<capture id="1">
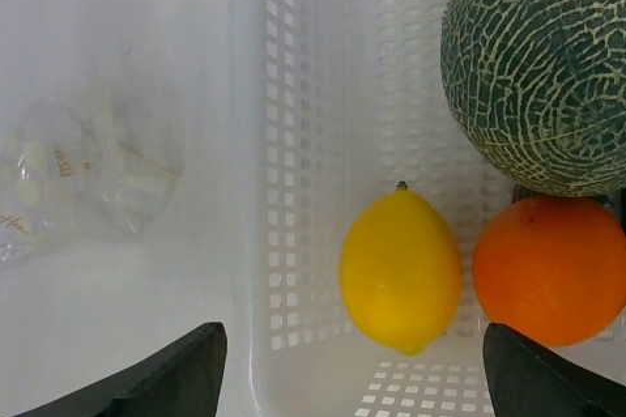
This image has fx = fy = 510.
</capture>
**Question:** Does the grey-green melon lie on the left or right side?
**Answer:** right

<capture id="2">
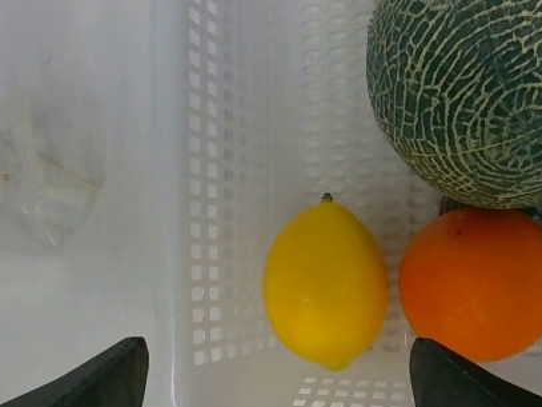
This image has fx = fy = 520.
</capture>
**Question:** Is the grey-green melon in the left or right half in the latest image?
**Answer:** right

